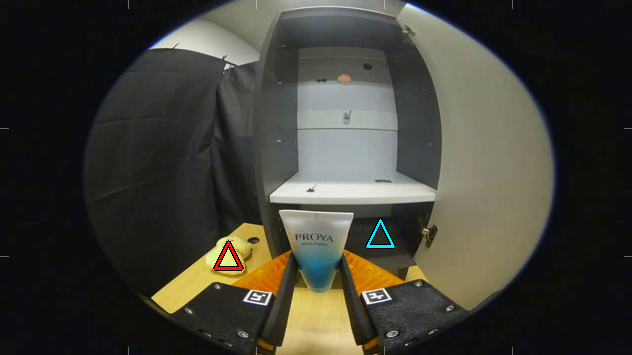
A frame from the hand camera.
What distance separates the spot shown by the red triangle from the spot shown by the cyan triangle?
Taking depth into account, the spot shown by the red triangle and the spot shown by the cyan triangle are 45.1 centimetres apart.
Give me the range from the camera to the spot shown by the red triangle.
The range from the camera to the spot shown by the red triangle is 37.4 centimetres.
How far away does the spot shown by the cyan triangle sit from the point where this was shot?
From where the picture was taken, the spot shown by the cyan triangle is about 43.2 centimetres away.
